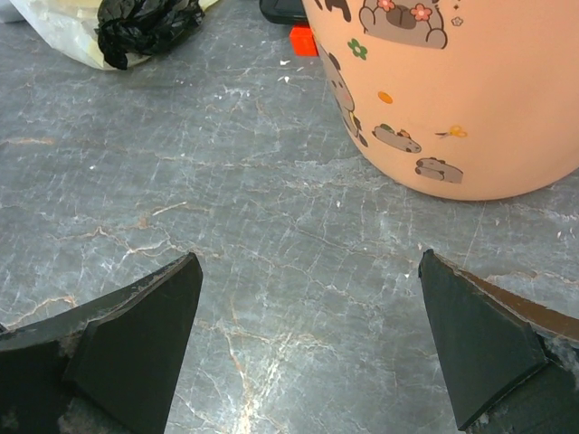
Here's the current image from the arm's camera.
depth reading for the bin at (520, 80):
16.0 cm
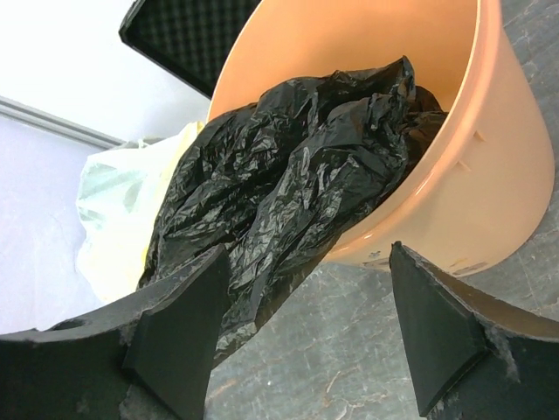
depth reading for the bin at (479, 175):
20.3 cm
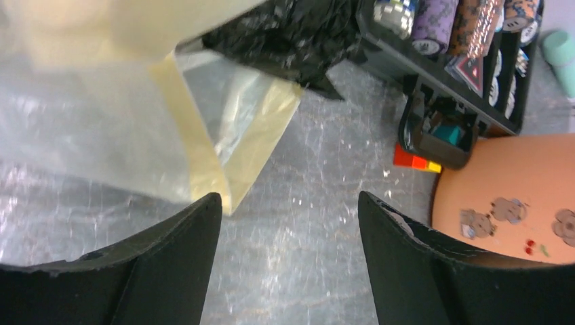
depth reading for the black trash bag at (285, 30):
18.4 cm
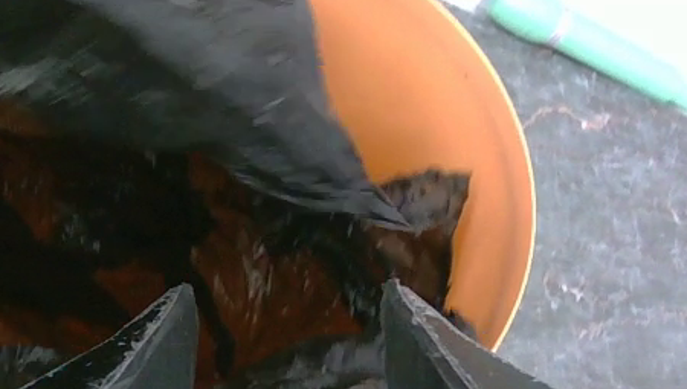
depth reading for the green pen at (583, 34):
63.3 cm
